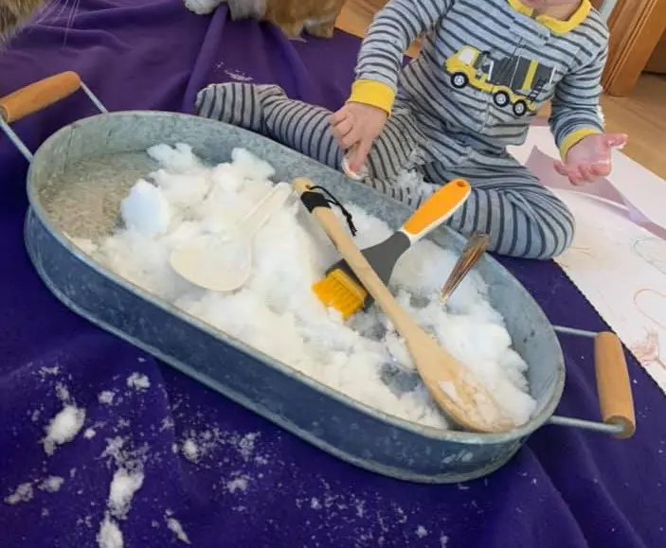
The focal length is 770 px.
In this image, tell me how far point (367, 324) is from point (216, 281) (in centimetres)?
12

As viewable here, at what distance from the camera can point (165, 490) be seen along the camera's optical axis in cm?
47

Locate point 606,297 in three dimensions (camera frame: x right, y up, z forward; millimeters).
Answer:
(300, -26, 844)

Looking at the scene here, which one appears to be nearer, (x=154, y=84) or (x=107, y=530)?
(x=107, y=530)

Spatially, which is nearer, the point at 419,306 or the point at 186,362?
the point at 186,362

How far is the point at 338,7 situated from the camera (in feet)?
4.10

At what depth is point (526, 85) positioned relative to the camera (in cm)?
84

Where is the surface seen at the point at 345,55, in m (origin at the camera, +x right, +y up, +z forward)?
(0.02, 0.35, 1.22)

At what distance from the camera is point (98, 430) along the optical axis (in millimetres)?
487

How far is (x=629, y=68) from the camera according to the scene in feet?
5.65

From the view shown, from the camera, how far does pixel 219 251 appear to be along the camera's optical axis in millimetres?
584

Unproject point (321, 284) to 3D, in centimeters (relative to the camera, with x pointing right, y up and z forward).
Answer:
(-1, -1, 59)

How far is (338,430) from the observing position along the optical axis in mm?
495

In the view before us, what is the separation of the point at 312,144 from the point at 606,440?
1.39ft

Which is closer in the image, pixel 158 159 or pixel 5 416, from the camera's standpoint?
pixel 5 416

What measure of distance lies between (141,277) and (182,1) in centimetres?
72

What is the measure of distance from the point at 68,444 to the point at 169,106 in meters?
0.51

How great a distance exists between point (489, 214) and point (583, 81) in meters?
0.20

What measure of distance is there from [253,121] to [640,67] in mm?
1204

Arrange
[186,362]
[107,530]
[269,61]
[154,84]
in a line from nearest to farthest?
[107,530] < [186,362] < [154,84] < [269,61]

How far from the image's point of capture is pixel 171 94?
35.2 inches

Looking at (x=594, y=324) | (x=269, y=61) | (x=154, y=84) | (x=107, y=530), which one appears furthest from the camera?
(x=269, y=61)

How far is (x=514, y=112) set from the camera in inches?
33.9
